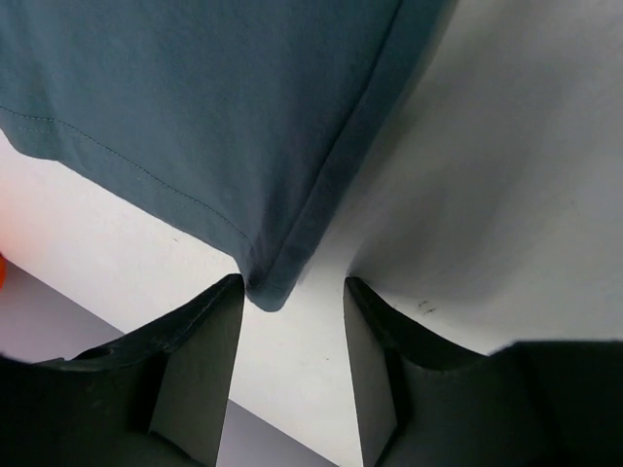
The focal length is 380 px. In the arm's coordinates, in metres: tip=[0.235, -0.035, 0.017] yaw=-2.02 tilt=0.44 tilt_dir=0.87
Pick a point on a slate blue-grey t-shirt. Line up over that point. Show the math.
Slate blue-grey t-shirt: pixel (230, 116)
Spot straight below the gripper: (293, 283)
Error right in the picture ≈ -0.020 m
Error up in the picture ≈ 0.065 m
Picture right, in the arm's axes = (cos(yaw), sin(yaw)) = (cos(-2.02), sin(-2.02)) = (-0.434, -0.901)
Picture up, in the arm's axes = (-sin(yaw), cos(yaw)) = (0.901, -0.434)
Move = error right · picture right + error up · picture up = -0.020 · (-0.434, -0.901) + 0.065 · (0.901, -0.434) = (0.067, -0.010) m
Goal = tip + move = (0.235, -0.035) + (0.067, -0.010) = (0.302, -0.045) m
Length of the move = √(0.067² + (-0.010)²) = 0.068 m
Already lined up (within 0.02 m)? 0.068 ≥ 0.02, so no
